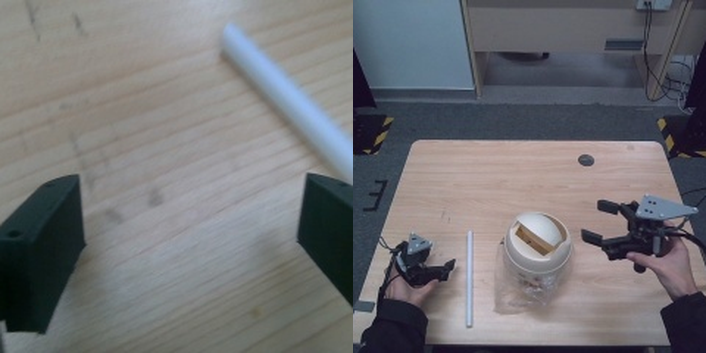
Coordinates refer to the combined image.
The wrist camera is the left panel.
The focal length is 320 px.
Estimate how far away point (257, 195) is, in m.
0.124
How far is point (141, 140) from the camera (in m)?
0.132
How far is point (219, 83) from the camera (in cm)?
14.7
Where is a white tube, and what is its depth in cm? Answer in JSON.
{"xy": [320, 124], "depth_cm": 12.8}
